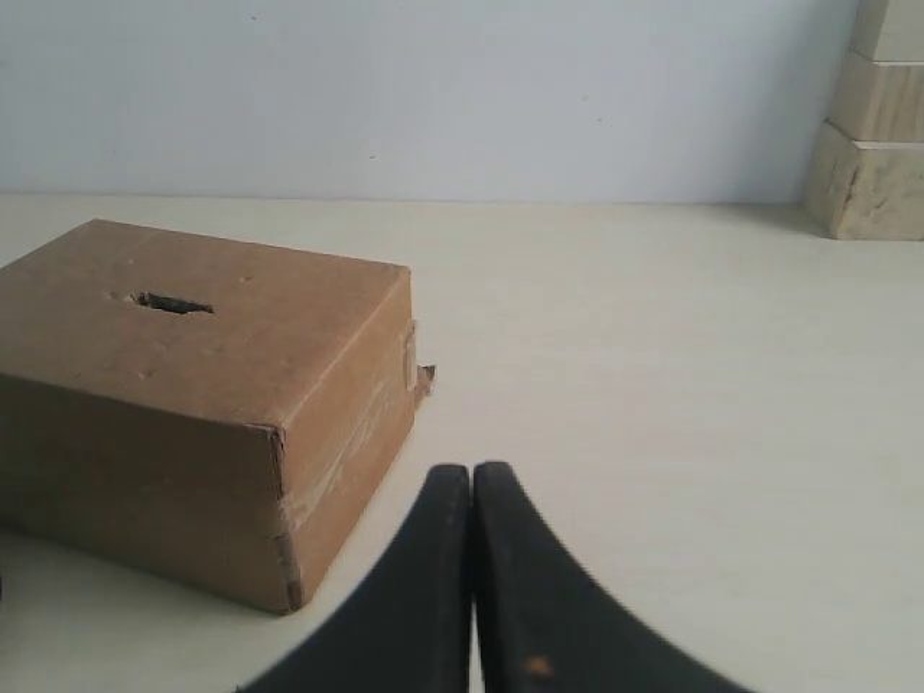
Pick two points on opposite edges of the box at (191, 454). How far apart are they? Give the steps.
Actual size ≈ 16.6 cm
Endpoints: (173, 578), (225, 239)
Apparent size = √((225 - 173)² + (578 - 239)²) = 343 px
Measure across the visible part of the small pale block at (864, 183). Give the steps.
Actual size ≈ 8.2 cm
Endpoints: (863, 239), (865, 144)
Apparent size = √((865 - 863)² + (239 - 144)²) = 95 px
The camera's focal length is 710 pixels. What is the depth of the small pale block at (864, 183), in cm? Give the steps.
Distance from the camera = focal length · actual size / apparent size = 710 · 8.2 / 95 = 61.3 cm
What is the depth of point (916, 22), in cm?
53.3
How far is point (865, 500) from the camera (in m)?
0.36
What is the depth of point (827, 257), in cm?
57.9
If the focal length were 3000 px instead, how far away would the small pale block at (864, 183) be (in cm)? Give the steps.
Distance from the camera = focal length · actual size / apparent size = 3000 · 8.2 / 95 = 258.9 cm
